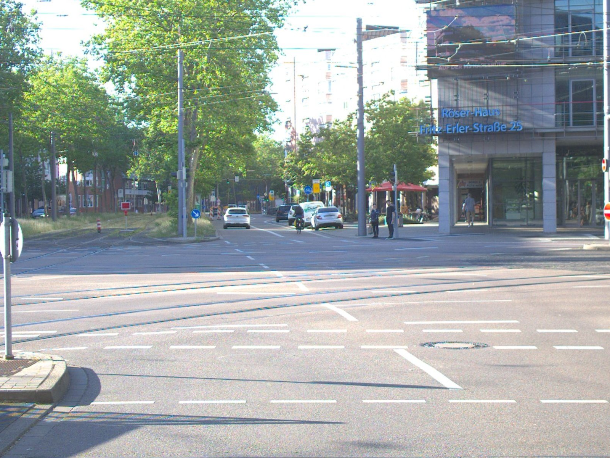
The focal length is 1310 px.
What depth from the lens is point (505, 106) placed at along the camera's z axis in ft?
209

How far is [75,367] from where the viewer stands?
1171 centimetres

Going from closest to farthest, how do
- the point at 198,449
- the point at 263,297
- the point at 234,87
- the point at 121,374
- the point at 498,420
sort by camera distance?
the point at 198,449, the point at 498,420, the point at 121,374, the point at 263,297, the point at 234,87

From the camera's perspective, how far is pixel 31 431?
352 inches

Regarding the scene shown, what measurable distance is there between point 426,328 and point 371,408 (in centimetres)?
665

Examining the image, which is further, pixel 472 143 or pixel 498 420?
pixel 472 143

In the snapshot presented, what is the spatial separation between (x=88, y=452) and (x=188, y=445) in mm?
641

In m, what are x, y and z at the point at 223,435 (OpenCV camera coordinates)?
(-0.55, 1.38, 8.78)

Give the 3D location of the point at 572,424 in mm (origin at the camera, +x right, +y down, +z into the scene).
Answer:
(1913, 1390, 9368)

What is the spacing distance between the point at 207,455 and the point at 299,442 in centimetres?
66

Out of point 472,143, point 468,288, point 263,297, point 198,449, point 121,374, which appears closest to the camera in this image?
point 198,449

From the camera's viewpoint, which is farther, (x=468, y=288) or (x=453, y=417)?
(x=468, y=288)

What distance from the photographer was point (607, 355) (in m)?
13.6

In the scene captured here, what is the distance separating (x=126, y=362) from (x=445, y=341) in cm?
398

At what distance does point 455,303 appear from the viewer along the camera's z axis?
20.0 metres

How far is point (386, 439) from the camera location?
8.68m

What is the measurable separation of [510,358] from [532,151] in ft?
167

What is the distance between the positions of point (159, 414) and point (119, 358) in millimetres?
3630

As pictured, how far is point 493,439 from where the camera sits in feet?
28.5

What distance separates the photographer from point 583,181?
72.1 m

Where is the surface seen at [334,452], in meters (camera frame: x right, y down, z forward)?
(0.19, 1.40, 8.27)

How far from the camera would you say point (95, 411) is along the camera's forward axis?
9946mm

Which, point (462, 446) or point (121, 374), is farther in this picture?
point (121, 374)
